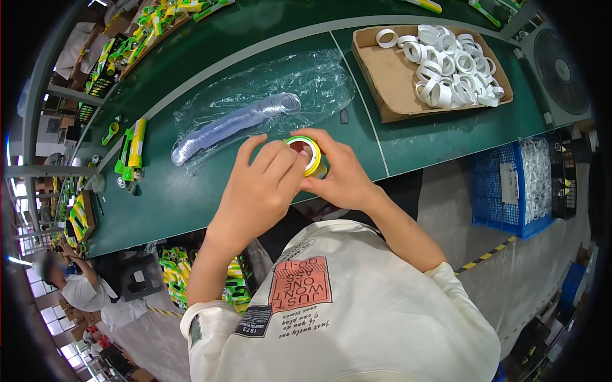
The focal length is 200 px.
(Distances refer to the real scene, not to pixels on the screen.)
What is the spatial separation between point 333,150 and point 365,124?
0.194m

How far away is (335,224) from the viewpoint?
54.8 cm

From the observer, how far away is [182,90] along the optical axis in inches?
17.56

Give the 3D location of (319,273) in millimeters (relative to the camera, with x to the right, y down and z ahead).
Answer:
(24, 132, 317)

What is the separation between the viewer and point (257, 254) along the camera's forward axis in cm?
120.1

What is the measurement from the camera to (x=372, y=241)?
1.258 feet

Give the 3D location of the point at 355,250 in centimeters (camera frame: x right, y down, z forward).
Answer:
(9.3, 9.9, 34.5)

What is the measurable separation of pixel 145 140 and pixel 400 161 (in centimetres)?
75.8

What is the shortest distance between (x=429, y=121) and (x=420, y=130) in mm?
32

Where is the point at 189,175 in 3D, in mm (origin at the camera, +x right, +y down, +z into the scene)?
(-297, -54, 443)

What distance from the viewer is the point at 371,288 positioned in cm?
23.7

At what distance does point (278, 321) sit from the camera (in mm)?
223

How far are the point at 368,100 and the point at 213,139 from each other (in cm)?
35.3

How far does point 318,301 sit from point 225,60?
24.01 inches

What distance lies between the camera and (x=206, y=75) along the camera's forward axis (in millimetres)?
434

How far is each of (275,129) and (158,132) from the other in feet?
1.335

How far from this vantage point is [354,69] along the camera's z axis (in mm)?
369

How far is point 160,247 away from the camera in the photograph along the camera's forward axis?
4.270 feet
